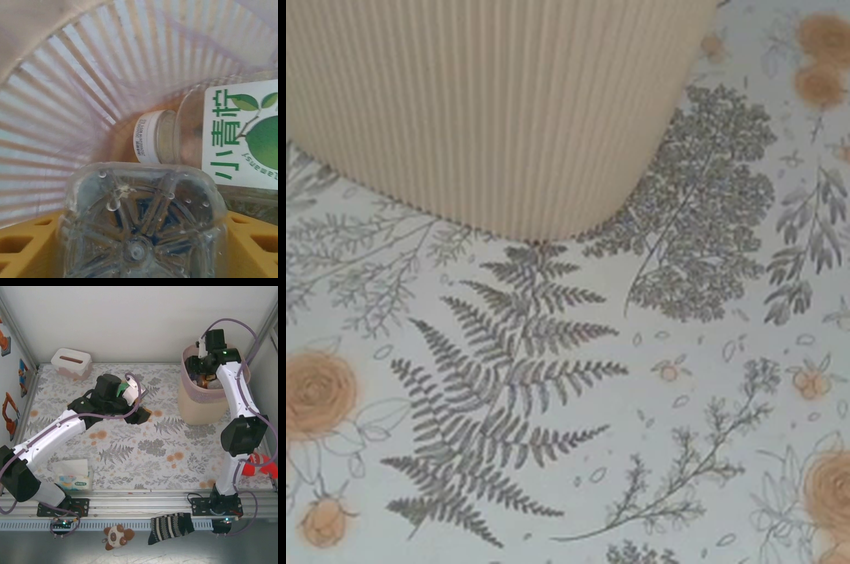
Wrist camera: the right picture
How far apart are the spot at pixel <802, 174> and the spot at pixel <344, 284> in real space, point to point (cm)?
25

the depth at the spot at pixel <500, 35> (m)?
0.30

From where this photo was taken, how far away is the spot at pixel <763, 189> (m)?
0.46

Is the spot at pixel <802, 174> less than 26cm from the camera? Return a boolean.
false

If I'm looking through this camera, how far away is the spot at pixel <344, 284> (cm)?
40

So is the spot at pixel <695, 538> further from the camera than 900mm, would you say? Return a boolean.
false

